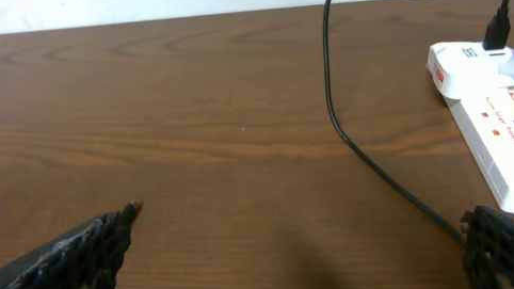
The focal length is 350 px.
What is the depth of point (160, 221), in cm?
27.1
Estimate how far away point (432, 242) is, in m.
0.23
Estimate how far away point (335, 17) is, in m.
0.52
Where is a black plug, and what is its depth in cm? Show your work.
Location: (498, 27)
Opposite edges: (493, 49), (503, 8)
Apparent size = sqrt((503 - 493)^2 + (49 - 8)^2) = 42 px
Physical size ≈ 3.3 cm
Distance from the camera = focal length * physical size / apparent size = 350 * 3.3 / 42 = 27.5 cm
